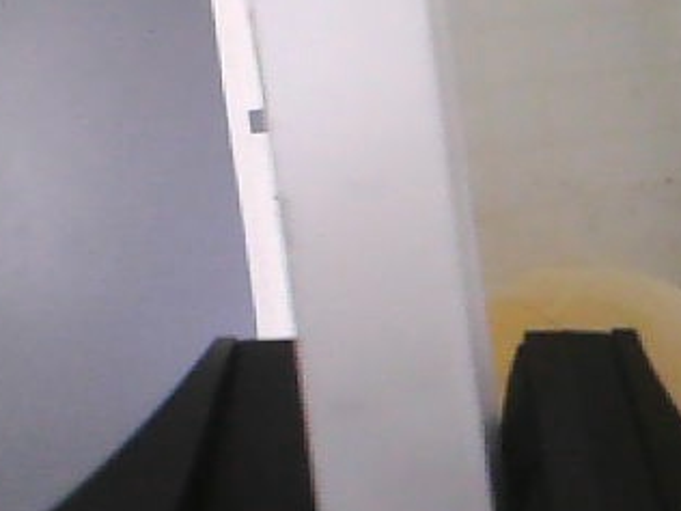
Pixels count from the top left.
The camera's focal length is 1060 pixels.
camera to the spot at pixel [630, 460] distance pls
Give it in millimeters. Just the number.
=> 87
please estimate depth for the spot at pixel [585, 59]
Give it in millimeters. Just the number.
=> 317
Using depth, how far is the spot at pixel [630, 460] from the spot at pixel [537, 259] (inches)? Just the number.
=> 9.0
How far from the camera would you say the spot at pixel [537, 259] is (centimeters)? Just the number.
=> 31.3
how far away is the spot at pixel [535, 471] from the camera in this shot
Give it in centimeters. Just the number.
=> 8.8
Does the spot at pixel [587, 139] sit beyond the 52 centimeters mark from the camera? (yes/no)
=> no
